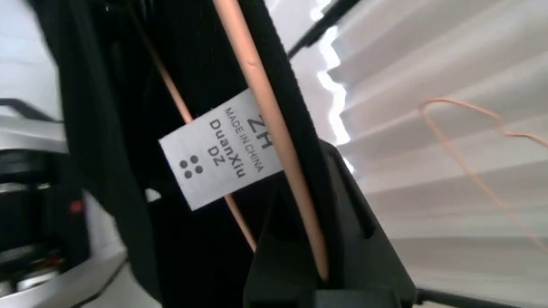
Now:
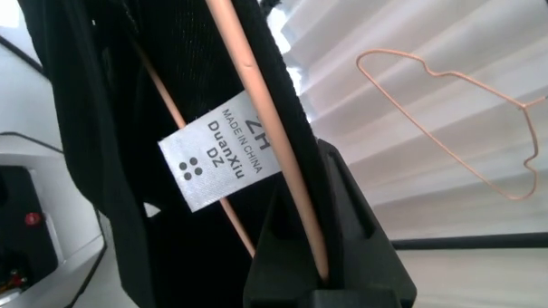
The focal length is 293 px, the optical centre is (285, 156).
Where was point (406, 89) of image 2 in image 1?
[454, 124]
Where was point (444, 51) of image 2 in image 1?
[503, 91]
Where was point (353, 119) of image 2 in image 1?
[393, 145]
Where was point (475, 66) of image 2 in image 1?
[536, 112]
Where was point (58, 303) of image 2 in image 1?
[89, 290]
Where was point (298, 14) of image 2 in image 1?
[351, 31]
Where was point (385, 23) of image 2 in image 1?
[441, 52]
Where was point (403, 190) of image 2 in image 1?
[437, 228]
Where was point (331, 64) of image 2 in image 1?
[377, 86]
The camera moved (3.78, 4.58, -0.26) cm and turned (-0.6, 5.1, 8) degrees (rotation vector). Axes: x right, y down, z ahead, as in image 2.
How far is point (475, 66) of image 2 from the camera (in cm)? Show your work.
In image 1: (536, 112)
Lens distortion: too large to triangulate
Depth by eye ≈ 85.3 cm
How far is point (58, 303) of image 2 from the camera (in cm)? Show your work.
In image 1: (89, 290)
Lens distortion: too large to triangulate
Depth by eye ≈ 68.7 cm
